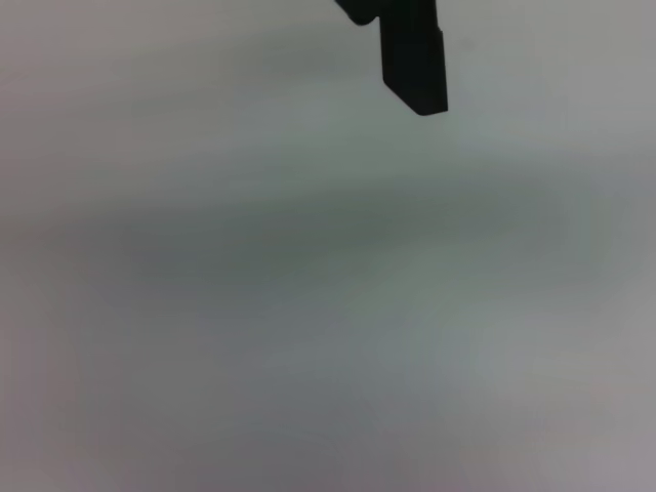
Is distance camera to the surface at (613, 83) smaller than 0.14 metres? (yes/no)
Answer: No.
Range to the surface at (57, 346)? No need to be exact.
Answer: Approximately 25 centimetres.
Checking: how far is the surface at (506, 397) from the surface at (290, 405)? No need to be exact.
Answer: Approximately 8 centimetres.
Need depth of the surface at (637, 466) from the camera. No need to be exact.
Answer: Approximately 20 centimetres.
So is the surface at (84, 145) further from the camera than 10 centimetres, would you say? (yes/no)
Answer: Yes.
